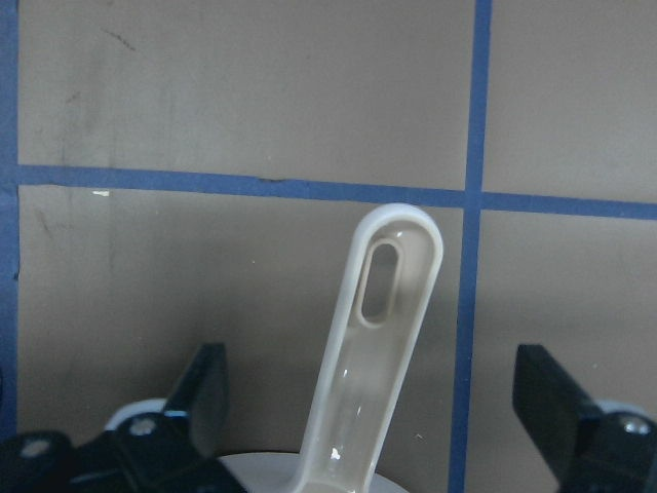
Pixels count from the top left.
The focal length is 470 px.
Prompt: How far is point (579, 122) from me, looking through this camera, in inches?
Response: 10.7 in

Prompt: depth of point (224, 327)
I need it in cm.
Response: 24.7 cm

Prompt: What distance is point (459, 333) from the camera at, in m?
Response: 0.262 m

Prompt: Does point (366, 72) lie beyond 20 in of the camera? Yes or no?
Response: No

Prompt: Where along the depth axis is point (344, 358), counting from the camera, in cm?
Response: 25.3 cm

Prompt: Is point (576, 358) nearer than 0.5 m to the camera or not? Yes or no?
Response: Yes

